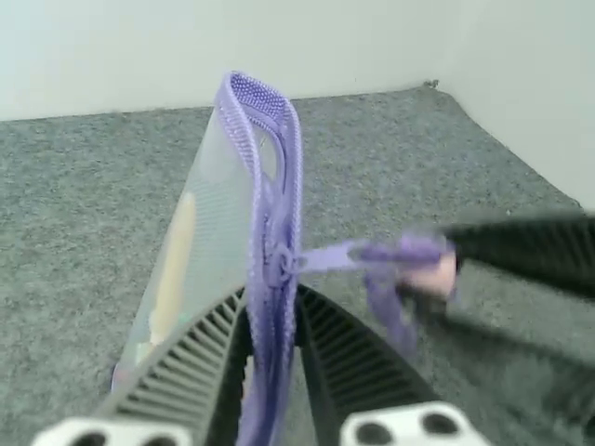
Compute the depth of the spot at (110,244) in camera coordinates. Round it.
34 cm
When you look at this photo, can you tell me which of the two, the spot at (300,315) or the spot at (179,409), is positioned farther away from the camera that took it?
the spot at (300,315)
Looking at this photo, is the spot at (373,220) farther from the camera than the spot at (329,131)?
no
How far is it from the spot at (406,159) over to the spot at (329,131)? Round it.
11 cm
